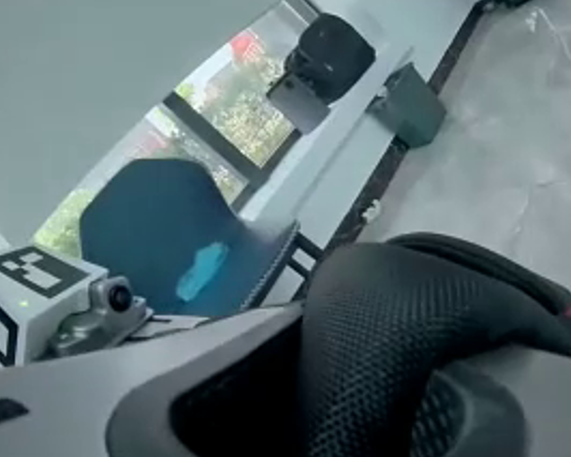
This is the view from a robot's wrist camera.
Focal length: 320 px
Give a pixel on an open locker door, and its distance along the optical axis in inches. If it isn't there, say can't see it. can't see it
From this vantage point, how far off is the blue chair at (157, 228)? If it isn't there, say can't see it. That's 40.2 inches.
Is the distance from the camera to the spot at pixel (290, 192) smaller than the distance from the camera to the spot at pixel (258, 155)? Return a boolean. true
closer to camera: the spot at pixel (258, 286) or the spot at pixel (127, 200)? It looks like the spot at pixel (258, 286) is nearer.
